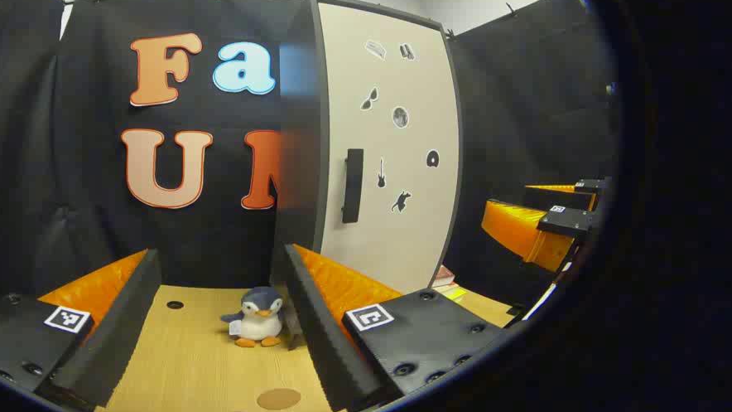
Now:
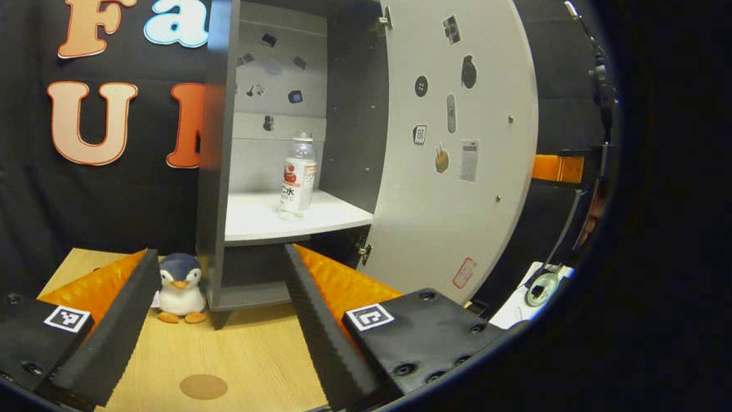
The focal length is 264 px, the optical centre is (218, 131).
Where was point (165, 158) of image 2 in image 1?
[239, 201]
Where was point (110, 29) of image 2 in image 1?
[180, 77]
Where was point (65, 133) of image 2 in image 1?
[140, 179]
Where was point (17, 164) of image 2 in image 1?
[89, 205]
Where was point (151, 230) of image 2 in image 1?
[232, 268]
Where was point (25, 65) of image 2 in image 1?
[95, 111]
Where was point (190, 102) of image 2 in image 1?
[263, 148]
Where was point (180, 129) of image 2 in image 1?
[253, 173]
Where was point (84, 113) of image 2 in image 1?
[159, 160]
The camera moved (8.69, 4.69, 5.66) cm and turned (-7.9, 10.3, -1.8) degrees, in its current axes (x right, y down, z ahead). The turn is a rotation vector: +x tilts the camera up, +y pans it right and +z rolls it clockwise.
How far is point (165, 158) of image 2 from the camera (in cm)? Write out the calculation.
Same point in image 1: (239, 201)
Lens distortion: too large to triangulate
Estimated depth ≈ 86.7 cm
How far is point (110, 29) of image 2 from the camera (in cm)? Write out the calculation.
Same point in image 1: (180, 77)
Lens distortion: too large to triangulate
Estimated depth ≈ 83.6 cm
